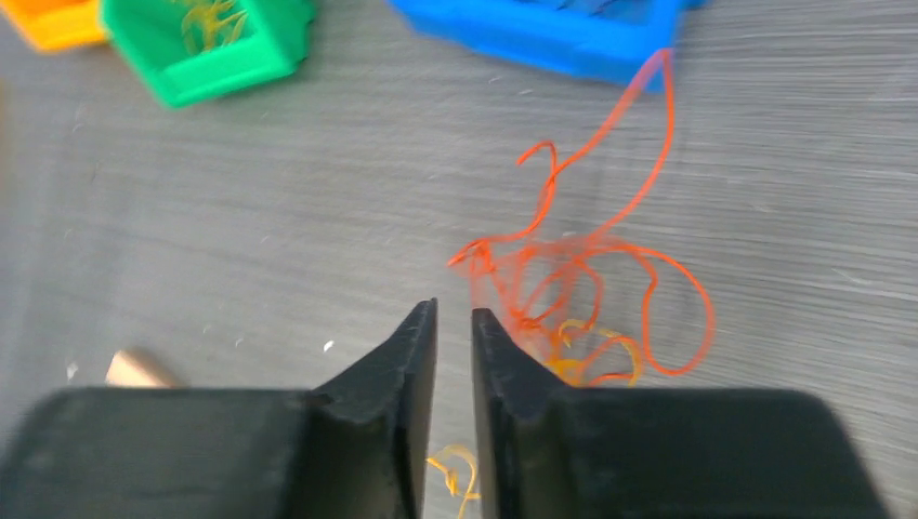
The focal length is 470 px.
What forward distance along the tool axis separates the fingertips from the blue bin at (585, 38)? 13.4 cm
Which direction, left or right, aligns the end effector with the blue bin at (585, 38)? Right
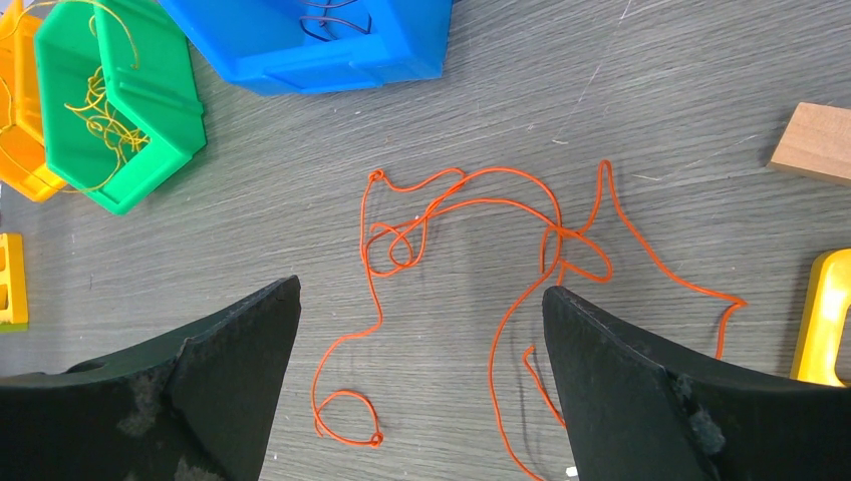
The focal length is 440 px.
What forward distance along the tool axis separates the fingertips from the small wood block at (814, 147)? 5.4 cm
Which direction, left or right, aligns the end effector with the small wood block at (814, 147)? Right
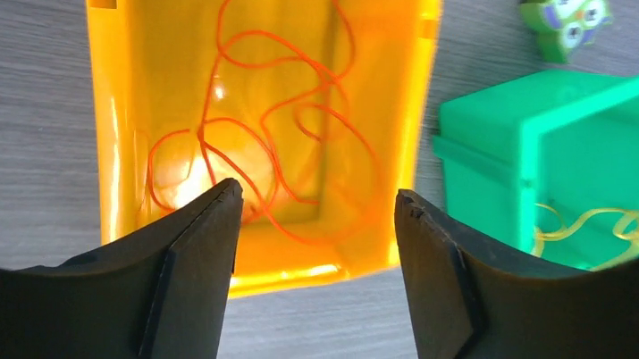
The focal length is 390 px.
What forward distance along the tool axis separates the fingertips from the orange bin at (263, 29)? 9.1 cm
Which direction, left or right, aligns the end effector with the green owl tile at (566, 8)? Right
